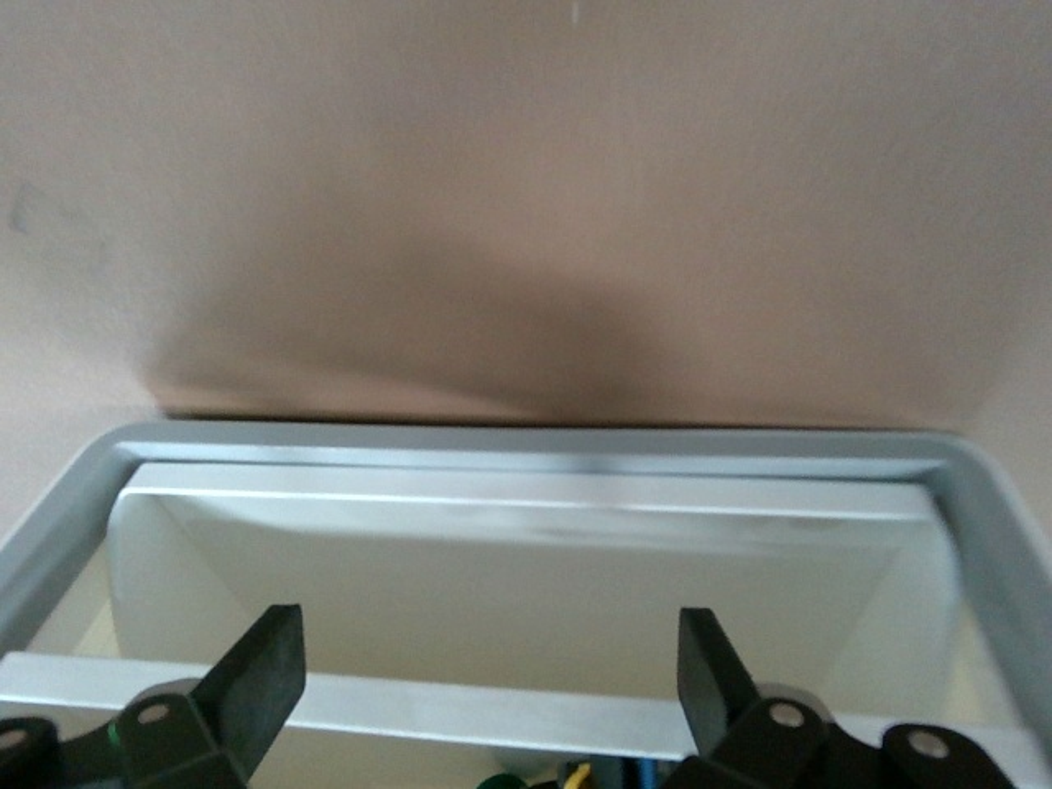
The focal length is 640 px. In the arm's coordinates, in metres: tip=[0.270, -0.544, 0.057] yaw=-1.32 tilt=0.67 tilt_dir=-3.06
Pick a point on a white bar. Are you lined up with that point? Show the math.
White bar: at (493, 709)
Going straight down, the gripper lands at: (513, 512)
Gap right in the image ≈ 0.004 m
Gap up in the image ≈ 0.008 m (measured in the arm's xy plane; from this camera angle, the point appears below the landing spot)
Image right, in the arm's axes = (cos(yaw), sin(yaw)) = (cos(-1.32), sin(-1.32)) = (0.248, -0.969)
Image up, in the arm's axes = (-sin(yaw), cos(yaw)) = (0.969, 0.248)
Move = gap right * image right + gap up * image up = 0.004 * (0.248, -0.969) + 0.008 * (0.969, 0.248) = (0.009, -0.002) m
New position = tip + move = (0.270, -0.544) + (0.009, -0.002) = (0.279, -0.546) m
Length of the move = sqrt(0.009^2 + (-0.002)^2) = 0.009 m
Lined up (within 0.02 m)? 0.009 < 0.02, so yes
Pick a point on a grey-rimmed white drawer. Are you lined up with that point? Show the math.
Grey-rimmed white drawer: at (493, 447)
Going straight down, the gripper lands at: (513, 512)
Gap right in the image ≈ -0.008 m
Gap up in the image ≈ 0.012 m
Image right, in the arm's axes = (cos(yaw), sin(yaw)) = (cos(-1.32), sin(-1.32)) = (0.248, -0.969)
Image up, in the arm's axes = (-sin(yaw), cos(yaw)) = (0.969, 0.248)
Move = gap right * image right + gap up * image up = -0.008 * (0.248, -0.969) + 0.012 * (0.969, 0.248) = (0.010, 0.011) m
New position = tip + move = (0.270, -0.544) + (0.010, 0.011) = (0.280, -0.533) m
Length of the move = sqrt(0.010^2 + 0.011^2) = 0.015 m
Lined up (within 0.02 m)? 0.015 < 0.02, so yes
